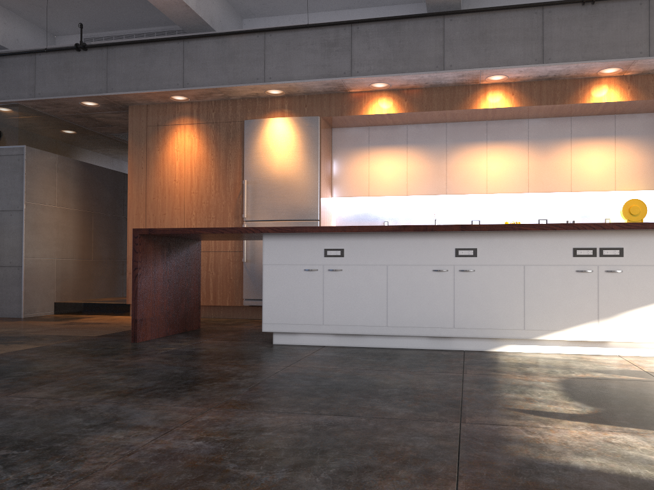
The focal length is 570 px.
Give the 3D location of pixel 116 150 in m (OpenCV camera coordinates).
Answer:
(-3.81, -1.73, 9.18)

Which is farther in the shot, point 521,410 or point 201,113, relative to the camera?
point 201,113

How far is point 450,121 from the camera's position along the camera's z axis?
694cm

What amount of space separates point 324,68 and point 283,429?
490 cm

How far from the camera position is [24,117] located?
23.9ft

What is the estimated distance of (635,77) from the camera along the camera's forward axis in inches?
239

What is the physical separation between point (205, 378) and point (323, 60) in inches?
166

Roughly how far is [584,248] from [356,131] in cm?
383

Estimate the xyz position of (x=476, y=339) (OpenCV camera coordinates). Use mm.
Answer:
(962, 634, 4350)

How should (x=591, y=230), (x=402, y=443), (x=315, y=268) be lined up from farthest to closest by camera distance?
(x=315, y=268)
(x=591, y=230)
(x=402, y=443)

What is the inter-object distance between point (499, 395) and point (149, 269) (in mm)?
3307

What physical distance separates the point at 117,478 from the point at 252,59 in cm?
557

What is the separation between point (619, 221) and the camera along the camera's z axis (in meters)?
6.79

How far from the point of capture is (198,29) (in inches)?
265

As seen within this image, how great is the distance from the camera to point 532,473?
5.75ft

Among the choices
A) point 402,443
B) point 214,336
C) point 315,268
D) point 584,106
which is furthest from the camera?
point 584,106

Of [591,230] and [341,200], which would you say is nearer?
[591,230]

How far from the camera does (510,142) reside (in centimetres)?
684

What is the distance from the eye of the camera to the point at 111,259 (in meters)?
8.73

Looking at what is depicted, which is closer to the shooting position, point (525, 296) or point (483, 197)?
point (525, 296)

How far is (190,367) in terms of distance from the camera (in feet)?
11.7

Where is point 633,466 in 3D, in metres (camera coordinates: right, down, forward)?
(0.91, 0.67, 1.82)

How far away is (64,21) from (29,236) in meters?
3.00
